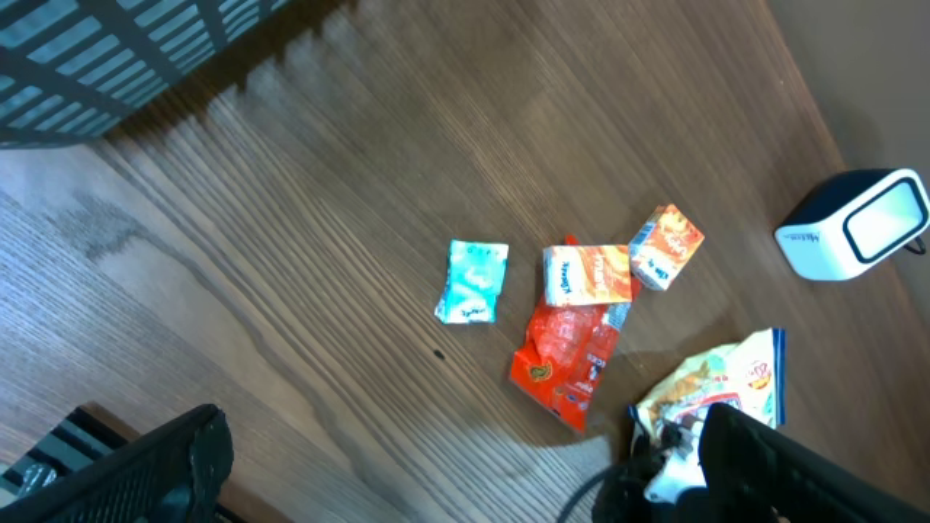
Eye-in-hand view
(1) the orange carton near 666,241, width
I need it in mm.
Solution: 75 millimeters
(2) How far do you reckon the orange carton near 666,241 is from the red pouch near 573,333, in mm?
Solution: 137 millimeters
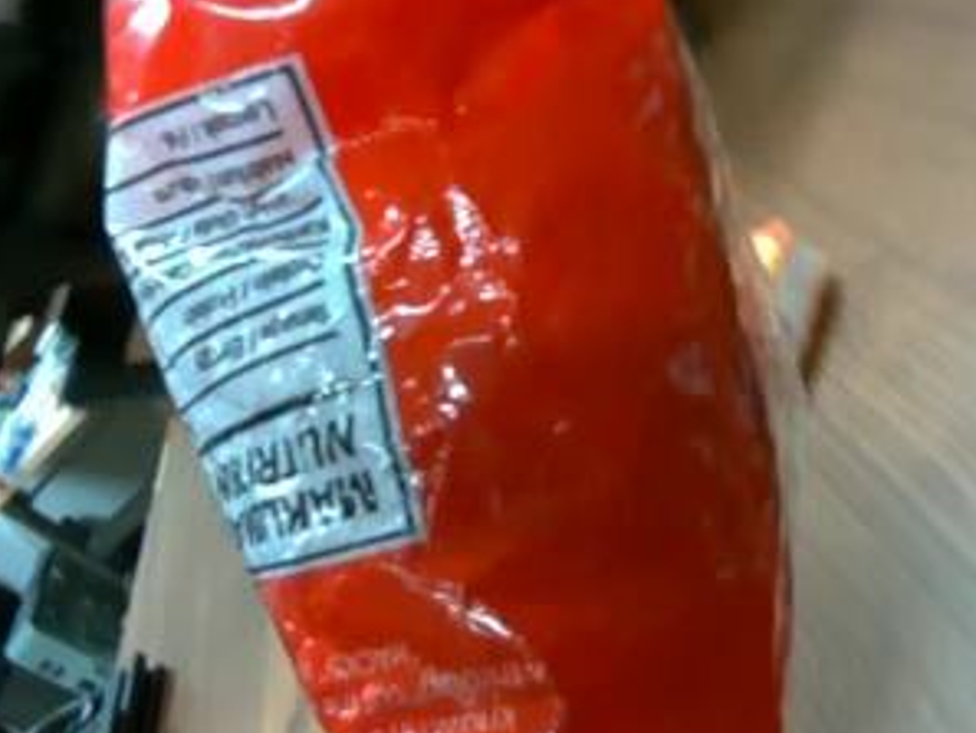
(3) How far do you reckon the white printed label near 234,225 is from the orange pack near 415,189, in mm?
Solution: 11 millimeters
